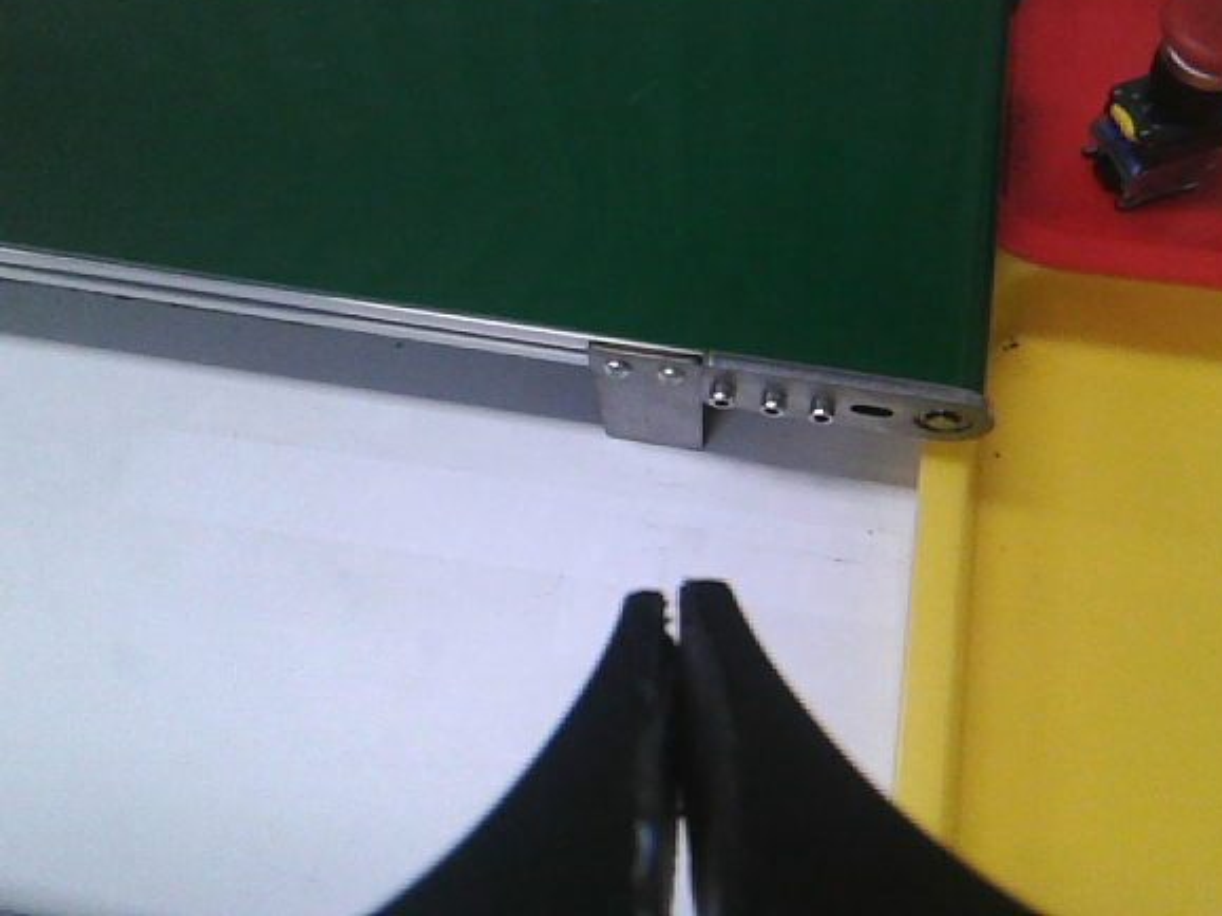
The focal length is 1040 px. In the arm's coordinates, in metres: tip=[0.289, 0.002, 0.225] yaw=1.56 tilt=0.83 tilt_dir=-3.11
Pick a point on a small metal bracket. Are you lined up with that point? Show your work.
Small metal bracket: pixel (648, 389)
Going straight down, the gripper lands at: (723, 821)
Gap right in the picture ≈ -0.018 m
Gap up in the picture ≈ 0.114 m
Picture right, in the arm's axes = (cos(yaw), sin(yaw)) = (cos(1.56), sin(1.56)) = (0.011, 1.000)
Picture up, in the arm's axes = (-sin(yaw), cos(yaw)) = (-1.000, 0.011)
Move = gap right * picture right + gap up * picture up = -0.018 * (0.011, 1.000) + 0.114 * (-1.000, 0.011) = (-0.114, -0.017) m
New position = tip + move = (0.289, 0.002) + (-0.114, -0.017) = (0.175, -0.015) m
Distance to move = sqrt((-0.114)^2 + (-0.017)^2) = 0.115 m
Lined up (within 0.02 m)? 0.115 >= 0.02, so no
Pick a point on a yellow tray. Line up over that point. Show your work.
Yellow tray: pixel (1128, 678)
Going straight down, the gripper lands at: (723, 821)
Gap right in the picture ≈ 0.121 m
Gap up in the picture ≈ 0.037 m
Picture right, in the arm's axes = (cos(yaw), sin(yaw)) = (cos(1.56), sin(1.56)) = (0.011, 1.000)
Picture up, in the arm's axes = (-sin(yaw), cos(yaw)) = (-1.000, 0.011)
Move = gap right * picture right + gap up * picture up = 0.121 * (0.011, 1.000) + 0.037 * (-1.000, 0.011) = (-0.036, 0.121) m
New position = tip + move = (0.289, 0.002) + (-0.036, 0.121) = (0.253, 0.123) m
Distance to move = sqrt((-0.036)^2 + 0.121^2) = 0.126 m
Lined up before the move (within 0.02 m)? 0.126 >= 0.02, so no
